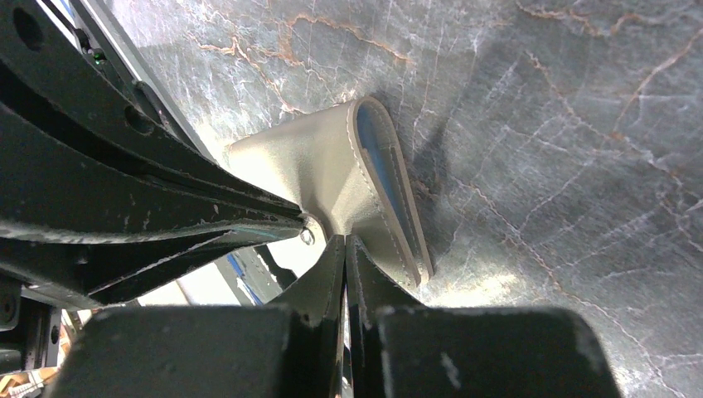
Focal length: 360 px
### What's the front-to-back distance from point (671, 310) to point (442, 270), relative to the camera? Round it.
It's 2 inches deeper.

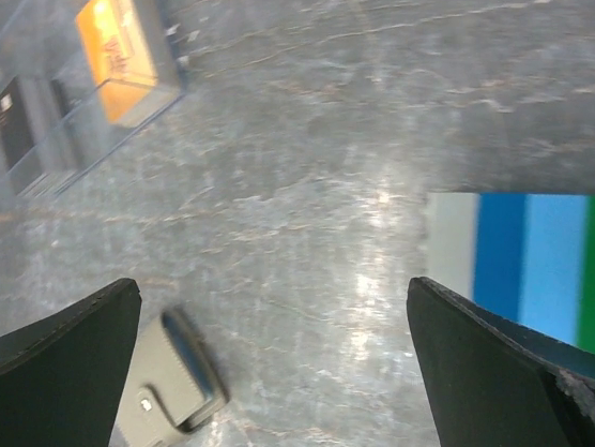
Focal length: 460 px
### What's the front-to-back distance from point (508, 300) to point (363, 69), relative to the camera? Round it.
It's 2 inches deeper.

